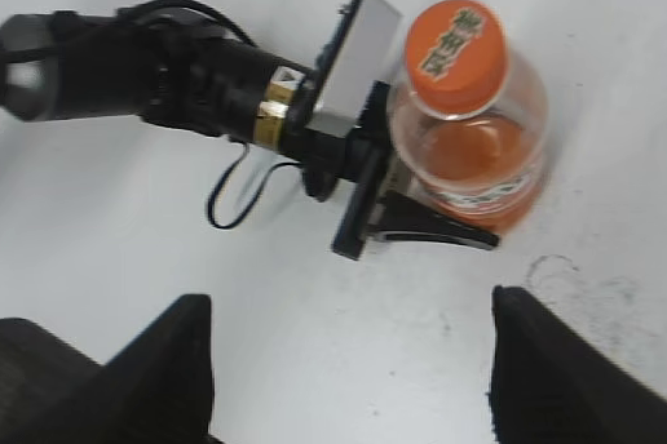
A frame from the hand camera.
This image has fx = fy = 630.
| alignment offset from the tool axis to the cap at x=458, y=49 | 1.2 inches right and 1.6 inches up |
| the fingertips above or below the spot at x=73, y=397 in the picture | above |
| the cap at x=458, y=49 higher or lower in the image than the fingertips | higher |
